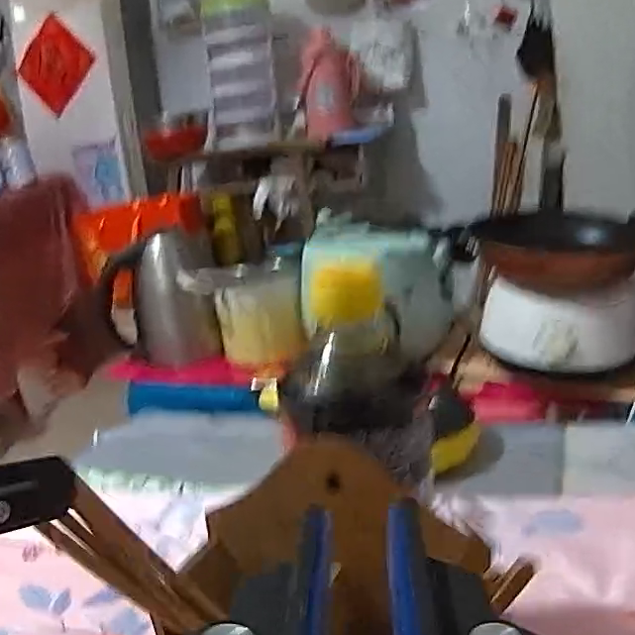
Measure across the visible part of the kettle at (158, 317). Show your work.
Real size ≈ 22.1 cm
Edge pixels: (149, 235), (164, 366)
Size in the image = √((164 - 149)² + (366 - 235)²) = 132 px
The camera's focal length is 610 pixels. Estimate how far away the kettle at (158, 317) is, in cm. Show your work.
Distance = focal length × real size / size in the image = 610 × 22.1 / 132 = 102.1 cm
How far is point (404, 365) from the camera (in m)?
0.285
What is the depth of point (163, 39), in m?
2.208
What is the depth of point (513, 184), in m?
2.133
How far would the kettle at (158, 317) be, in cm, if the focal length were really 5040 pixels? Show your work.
Distance = focal length × real size / size in the image = 5040 × 22.1 / 132 = 843.8 cm
